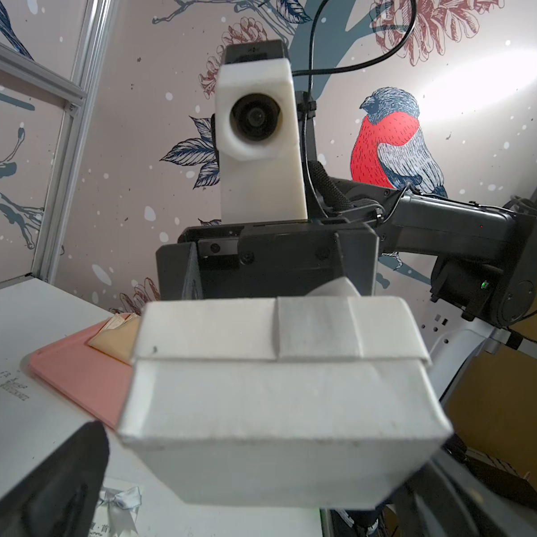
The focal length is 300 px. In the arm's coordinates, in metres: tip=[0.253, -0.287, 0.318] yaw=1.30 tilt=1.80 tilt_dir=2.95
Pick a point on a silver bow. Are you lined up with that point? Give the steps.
Silver bow: at (122, 502)
Going straight down, the gripper lands at: (244, 433)
Gap right in the image ≈ -0.045 m
Gap up in the image ≈ 0.178 m (measured in the arm's xy plane; from this camera angle, the point appears below the landing spot)
Image right, in the arm's axes = (cos(yaw), sin(yaw)) = (cos(1.30), sin(1.30)) = (0.267, 0.964)
Image up, in the arm's axes = (-sin(yaw), cos(yaw)) = (-0.964, 0.267)
Move = gap right × image right + gap up × image up = -0.045 × (0.267, 0.964) + 0.178 × (-0.964, 0.267) = (-0.184, 0.004) m
New position = tip + move = (0.253, -0.287) + (-0.184, 0.004) = (0.069, -0.283) m
Length of the move = √((-0.184)² + 0.004²) = 0.184 m
Lined up (within 0.02 m)? 0.184 ≥ 0.02, so no
